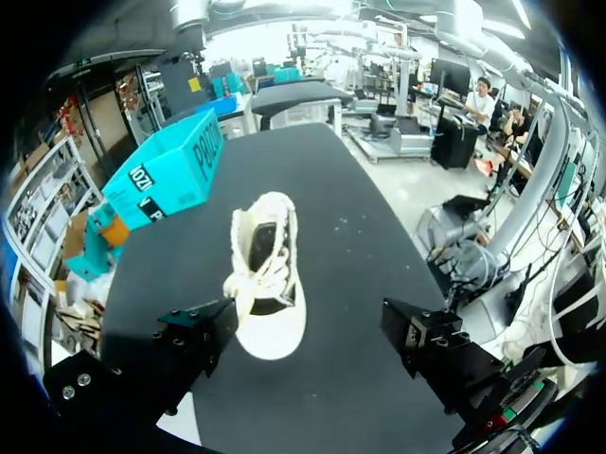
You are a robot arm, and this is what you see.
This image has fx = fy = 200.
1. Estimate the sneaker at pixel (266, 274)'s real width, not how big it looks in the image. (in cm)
Something like 8.5 centimetres.
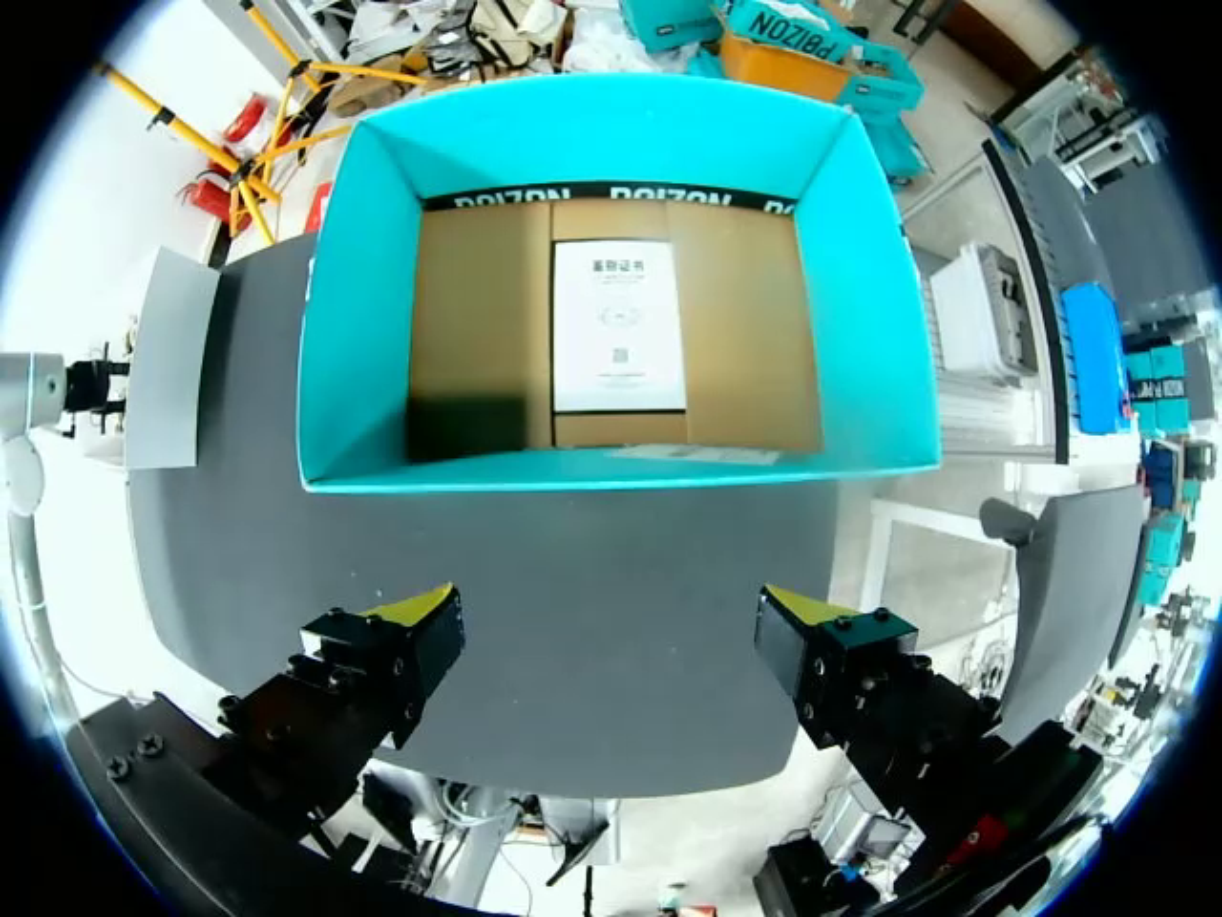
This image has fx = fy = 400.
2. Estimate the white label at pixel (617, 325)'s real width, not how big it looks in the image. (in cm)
Something like 11.2 centimetres.
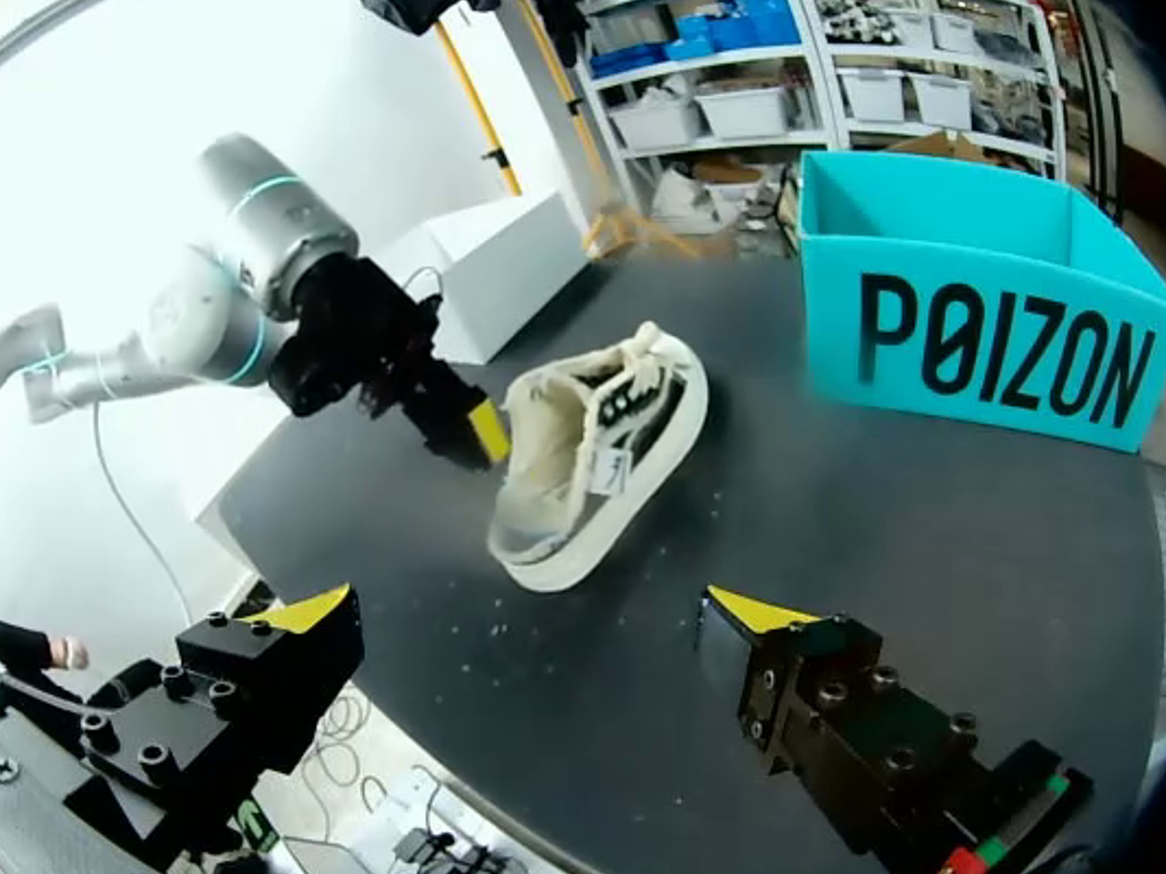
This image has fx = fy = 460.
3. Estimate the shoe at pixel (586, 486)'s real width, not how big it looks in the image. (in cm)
Something like 13.7 centimetres.
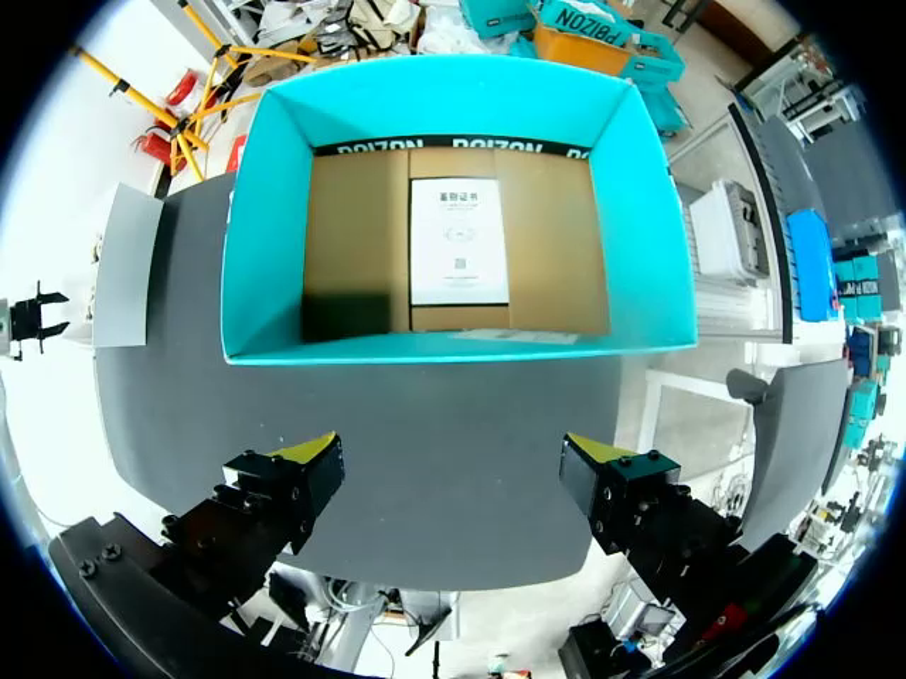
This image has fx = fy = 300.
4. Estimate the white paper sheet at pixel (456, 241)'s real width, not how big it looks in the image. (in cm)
Something like 11.1 centimetres.
